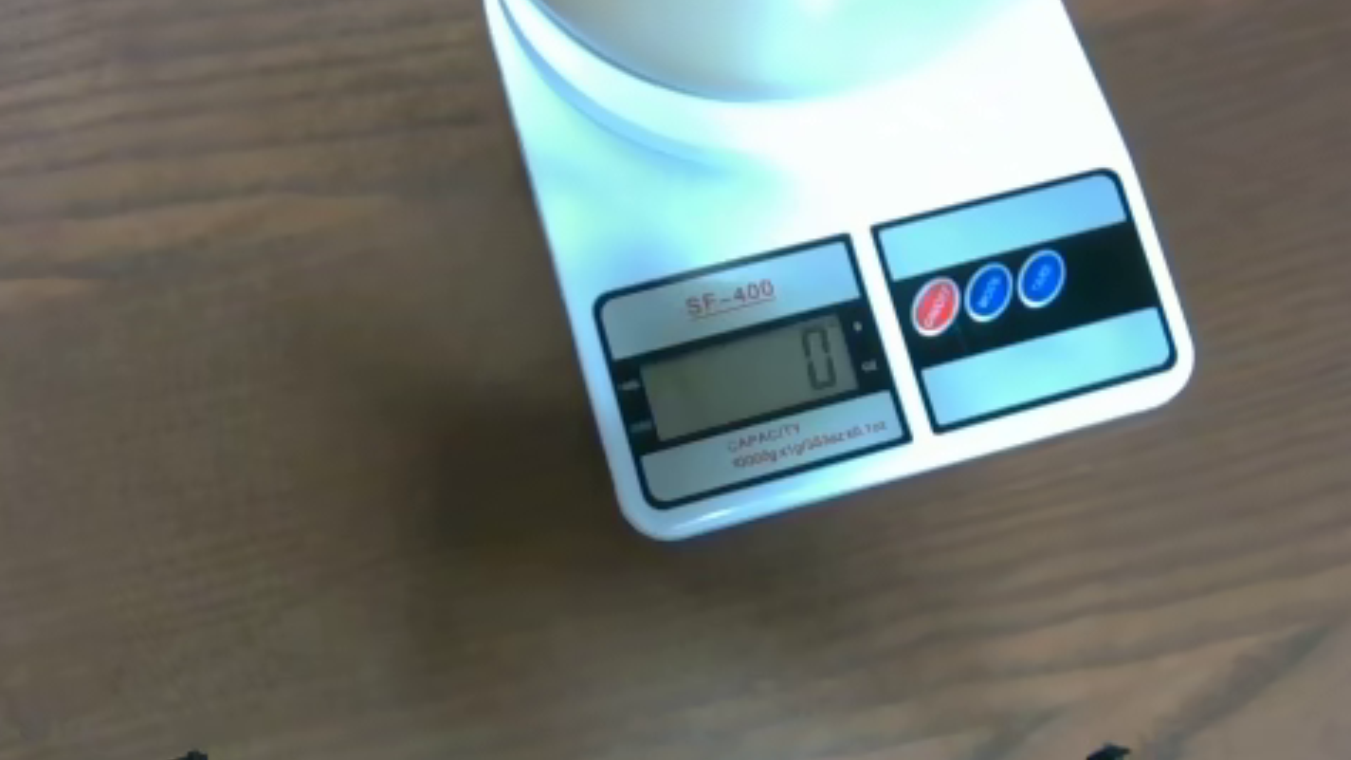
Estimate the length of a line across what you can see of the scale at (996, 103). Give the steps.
Real size ~ 15.0 cm
Opposite edges: (557, 272), (1113, 117)
Apparent size = sqrt((1113 - 557)**2 + (272 - 117)**2) = 577 px
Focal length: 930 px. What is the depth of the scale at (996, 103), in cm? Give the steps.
Distance = focal length * real size / apparent size = 930 * 15.0 / 577 = 24.2 cm
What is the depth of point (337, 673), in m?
0.23
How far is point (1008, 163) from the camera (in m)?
0.24
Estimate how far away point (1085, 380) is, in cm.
23.0
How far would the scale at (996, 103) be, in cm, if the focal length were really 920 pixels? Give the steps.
Distance = focal length * real size / apparent size = 920 * 15.0 / 577 = 23.9 cm
